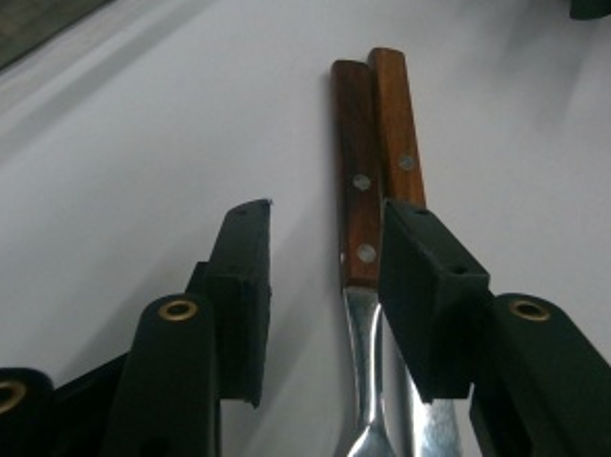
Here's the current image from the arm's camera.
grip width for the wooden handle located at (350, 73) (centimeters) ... 1.4
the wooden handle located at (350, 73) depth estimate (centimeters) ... 18.1
